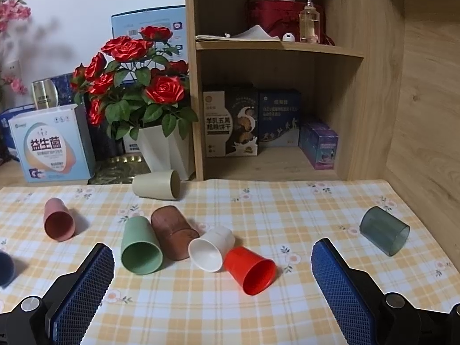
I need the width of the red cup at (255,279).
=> ~2.1 inches
